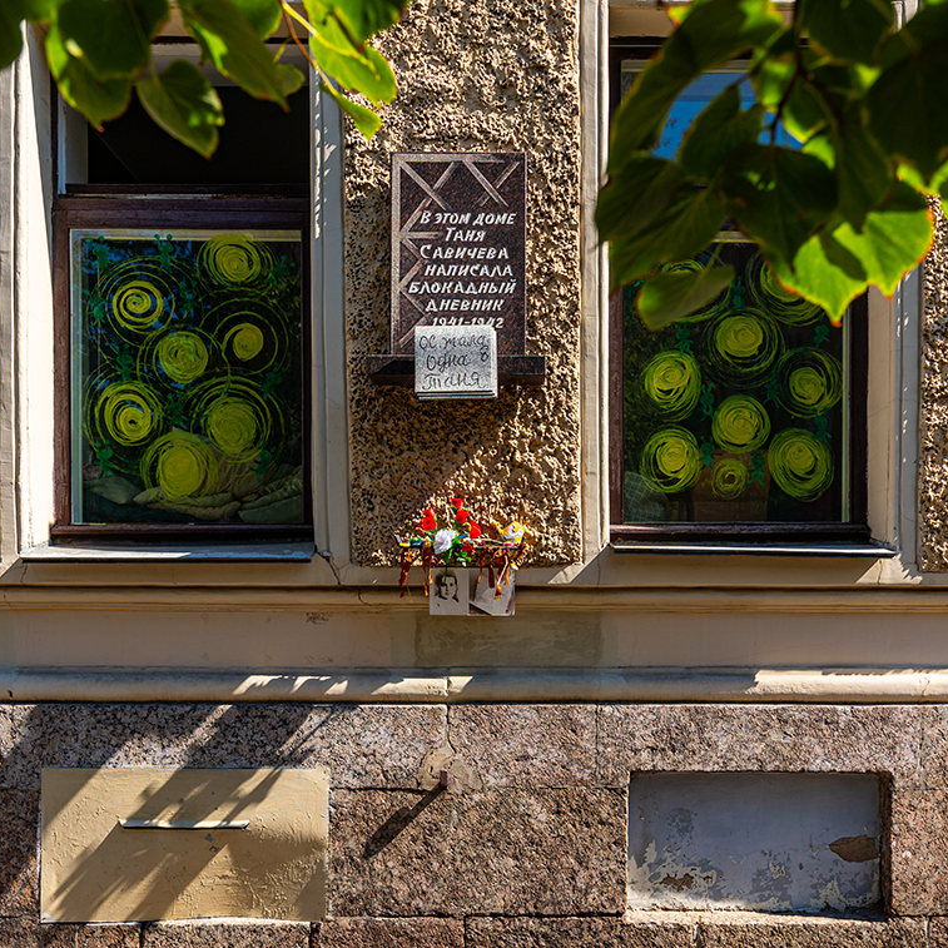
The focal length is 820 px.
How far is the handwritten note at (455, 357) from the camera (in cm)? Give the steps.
Opposite edges: (414, 362), (497, 362)
Real size ≈ 32.6 cm
Size in pixels = 497 − 414 = 83 px
Distance = focal length × real size / size in pixels = 820 × 32.6 / 83 = 322.1 cm
